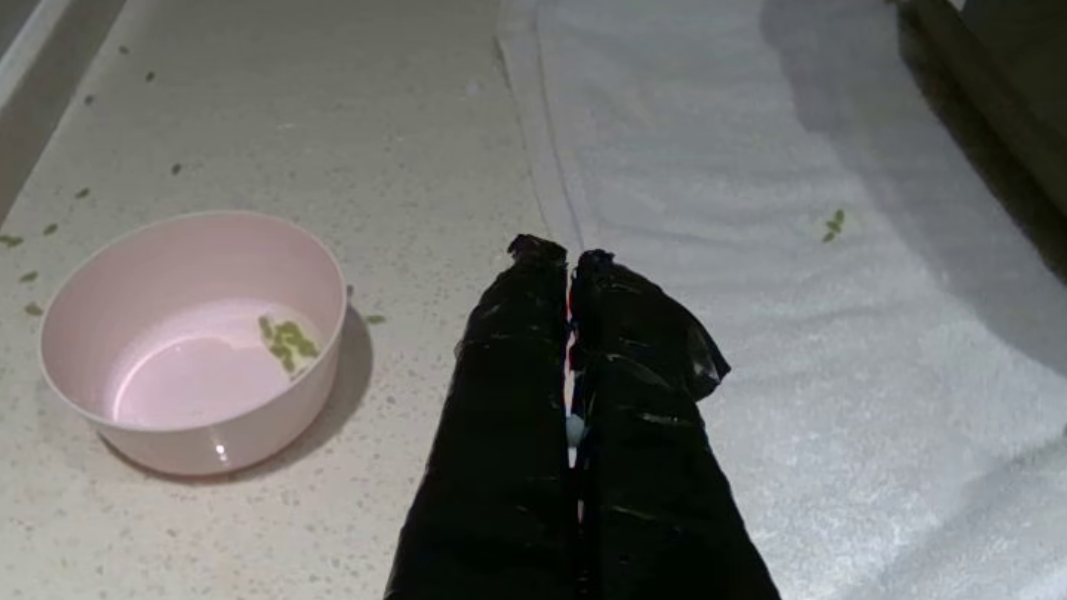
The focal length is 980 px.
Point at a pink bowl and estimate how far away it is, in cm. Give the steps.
Pixel: (165, 371)
Edges: (106, 437), (304, 231)
Apparent size = √((304 - 106)² + (437 - 231)²) = 286 px
Actual size ≈ 11.6 cm
Distance = focal length · actual size / apparent size = 980 · 11.6 / 286 = 39.7 cm
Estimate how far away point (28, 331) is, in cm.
43.2
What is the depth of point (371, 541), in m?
0.354
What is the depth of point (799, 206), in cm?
46.2
